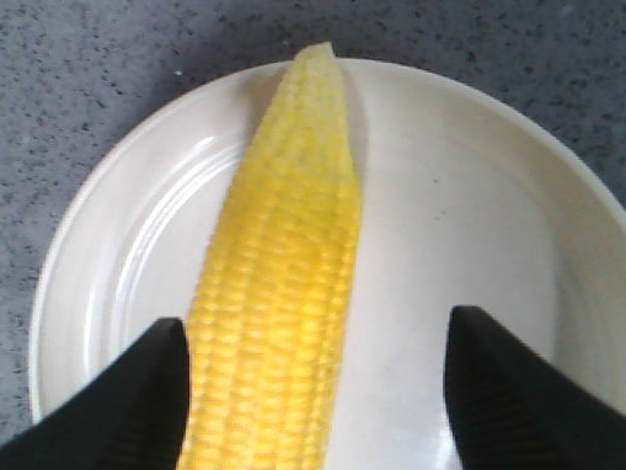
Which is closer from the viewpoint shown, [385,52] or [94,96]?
[385,52]

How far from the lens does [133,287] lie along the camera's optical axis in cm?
21.5

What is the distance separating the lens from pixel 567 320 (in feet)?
0.57

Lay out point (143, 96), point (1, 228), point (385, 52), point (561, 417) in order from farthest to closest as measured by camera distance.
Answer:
point (1, 228)
point (143, 96)
point (385, 52)
point (561, 417)

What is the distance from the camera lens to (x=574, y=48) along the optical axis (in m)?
0.18

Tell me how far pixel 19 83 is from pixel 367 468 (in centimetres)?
18.6

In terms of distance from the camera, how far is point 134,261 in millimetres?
212

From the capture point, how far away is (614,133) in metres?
0.18

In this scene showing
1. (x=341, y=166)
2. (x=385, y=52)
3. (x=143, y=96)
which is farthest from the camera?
(x=143, y=96)

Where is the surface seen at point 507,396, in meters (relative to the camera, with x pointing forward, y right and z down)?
(0.087, 0.027, 0.022)

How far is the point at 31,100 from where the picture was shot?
0.747 ft

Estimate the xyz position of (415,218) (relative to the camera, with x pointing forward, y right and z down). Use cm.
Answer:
(18.9, 3.2, -0.5)

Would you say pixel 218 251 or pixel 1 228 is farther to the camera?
pixel 1 228

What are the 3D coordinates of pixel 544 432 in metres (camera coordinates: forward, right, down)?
(0.075, 0.028, 0.023)

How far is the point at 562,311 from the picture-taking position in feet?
0.57

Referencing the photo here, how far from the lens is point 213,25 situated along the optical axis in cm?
20.6

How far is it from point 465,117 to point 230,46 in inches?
3.38

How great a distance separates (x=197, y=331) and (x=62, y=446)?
3.53 inches

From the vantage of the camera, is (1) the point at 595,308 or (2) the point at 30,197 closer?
(1) the point at 595,308

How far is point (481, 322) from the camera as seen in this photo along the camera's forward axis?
0.347 feet

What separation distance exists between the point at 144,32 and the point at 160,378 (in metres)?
0.15

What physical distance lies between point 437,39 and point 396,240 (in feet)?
0.21

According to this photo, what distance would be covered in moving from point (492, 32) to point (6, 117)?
0.586 ft
